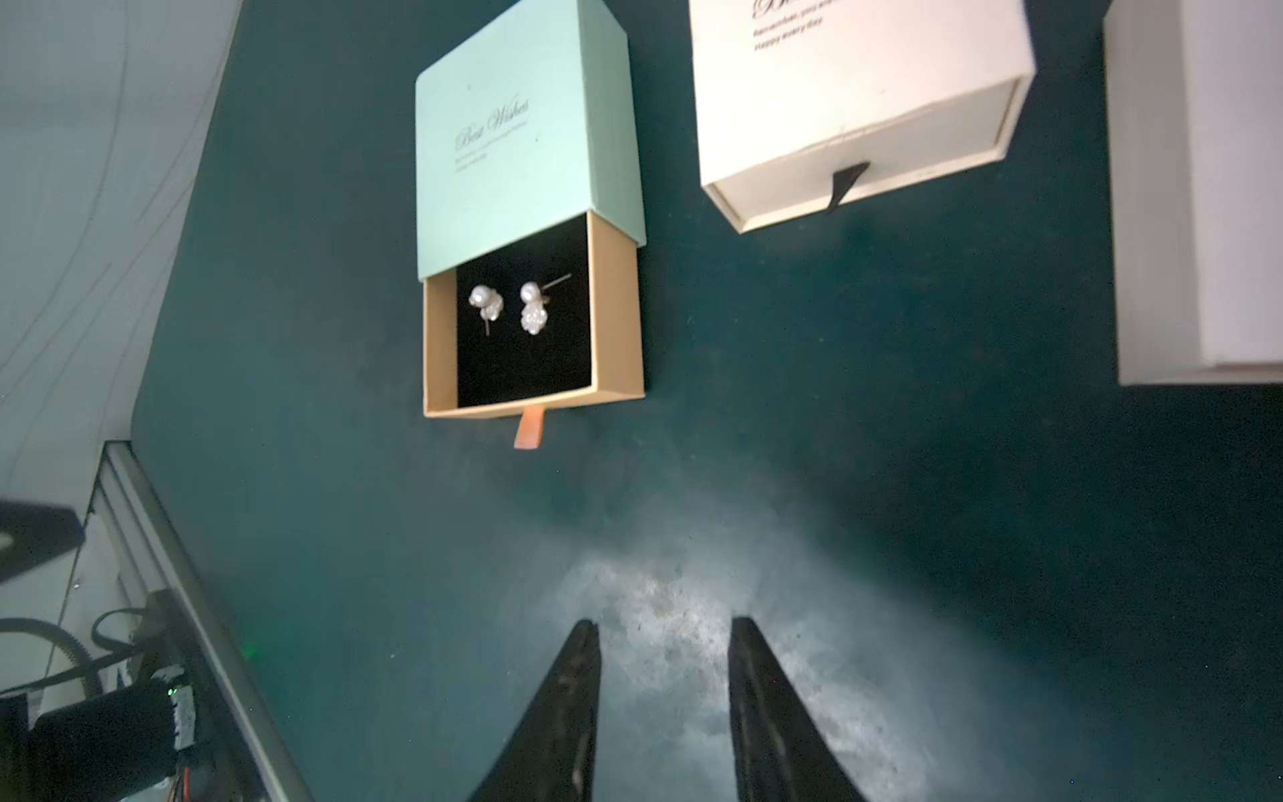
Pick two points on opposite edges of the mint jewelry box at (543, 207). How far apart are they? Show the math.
Physical span ~ 9.8 cm
Edge pixels: (417, 211), (641, 204)
Span in pixels = sqrt((641 - 417)**2 + (211 - 204)**2) = 224 px
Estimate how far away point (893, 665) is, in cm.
13.3
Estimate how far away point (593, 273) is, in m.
0.156
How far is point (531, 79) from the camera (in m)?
0.172
